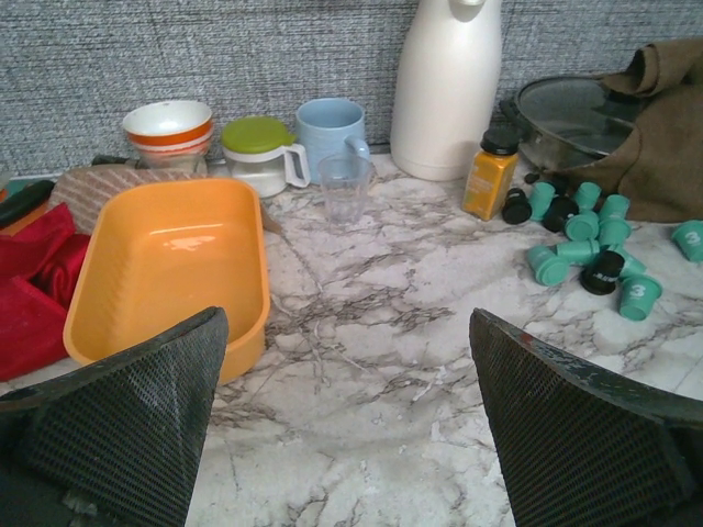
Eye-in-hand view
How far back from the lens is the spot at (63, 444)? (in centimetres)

6.8 cm

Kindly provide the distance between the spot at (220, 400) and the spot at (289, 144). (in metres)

0.317 m

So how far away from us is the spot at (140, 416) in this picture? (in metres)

0.092 m

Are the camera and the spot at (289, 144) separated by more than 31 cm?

Yes

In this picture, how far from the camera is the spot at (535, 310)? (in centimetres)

45.1 cm

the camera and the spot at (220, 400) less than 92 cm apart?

Yes

